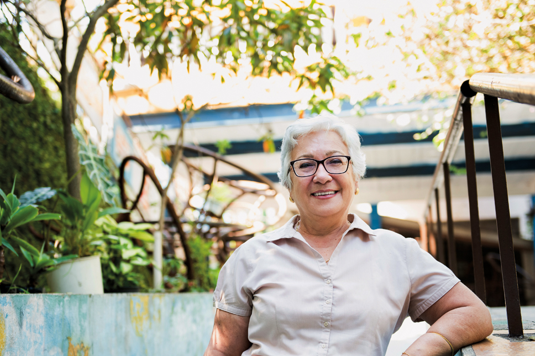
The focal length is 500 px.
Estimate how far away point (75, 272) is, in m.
2.254
